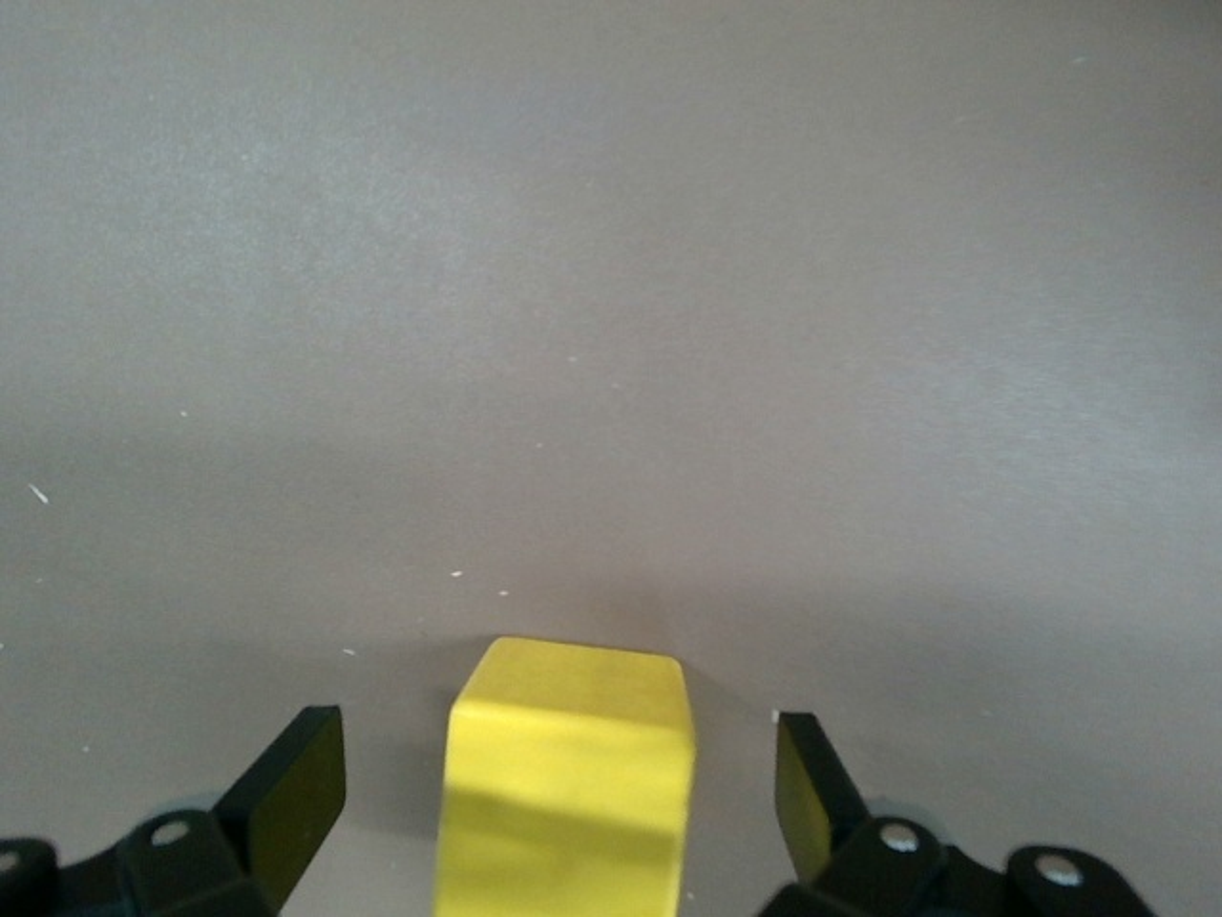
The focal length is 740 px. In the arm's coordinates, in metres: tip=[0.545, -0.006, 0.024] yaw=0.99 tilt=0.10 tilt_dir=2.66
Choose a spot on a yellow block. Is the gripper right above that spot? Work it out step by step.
Yellow block: at (569, 782)
Going straight down, the gripper lands at: (566, 730)
Error right in the image ≈ 0.002 m
Error up in the image ≈ -0.003 m
Image right, in the arm's axes = (cos(yaw), sin(yaw)) = (cos(0.99), sin(0.99)) = (0.549, 0.836)
Image up, in the arm's axes = (-sin(yaw), cos(yaw)) = (-0.836, 0.549)
Move = error right * image right + error up * image up = 0.002 * (0.549, 0.836) + (-0.003) * (-0.836, 0.549) = (0.004, 0.000) m
Target = tip + move = (0.545, -0.006) + (0.004, 0.000) = (0.549, -0.006) m
Distance to move = sqrt(0.004^2 + 0.000^2) = 0.004 m
Lined up (within 0.02 m)? 0.004 < 0.02, so yes
